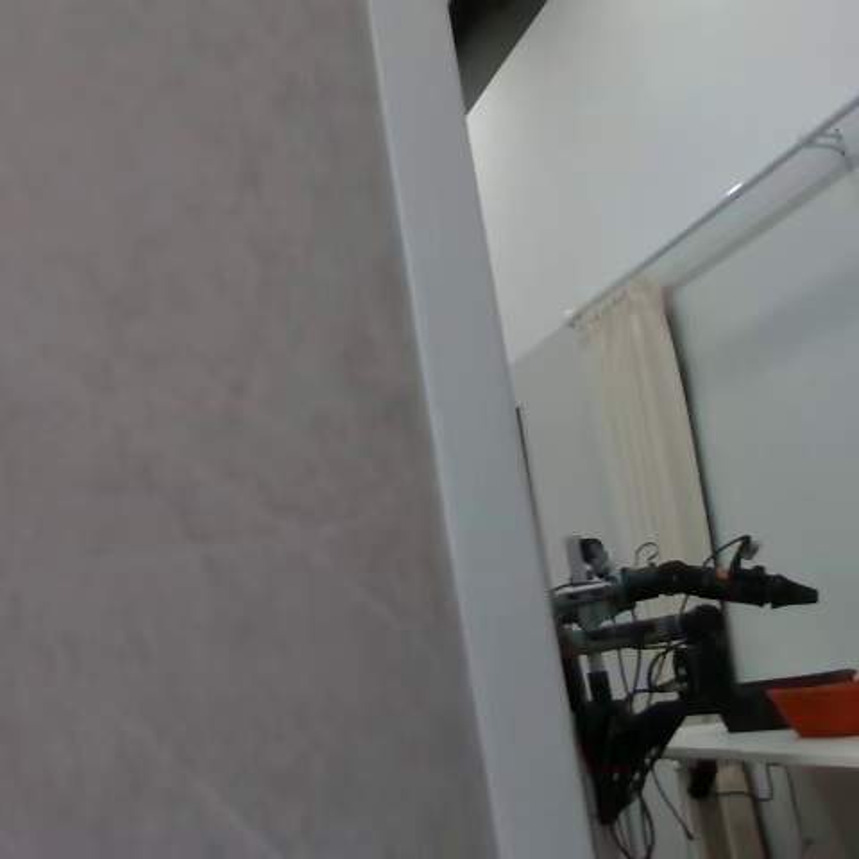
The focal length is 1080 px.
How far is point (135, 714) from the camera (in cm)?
61.6
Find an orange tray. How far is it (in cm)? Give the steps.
Pixel: (820, 711)
Opposite edges: (813, 688), (813, 736)
Span in pixels = 736 - 688 = 48 px
True span ≈ 8.5 cm
Distance from the camera = focal length × true span / span in pixels = 1080 × 8.5 / 48 = 191.2 cm
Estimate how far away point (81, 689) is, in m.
0.61
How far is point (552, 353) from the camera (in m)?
3.12
